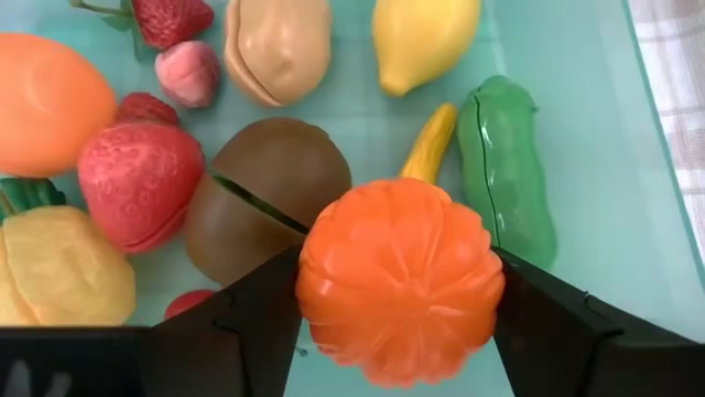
required jaw opening for the smooth orange toy fruit at pixel 400,286: 4.7 cm
the red toy strawberry at pixel 140,105 distance from viewpoint: 14.5 cm
the smooth orange toy fruit at pixel 400,286 distance from viewpoint: 7.3 cm
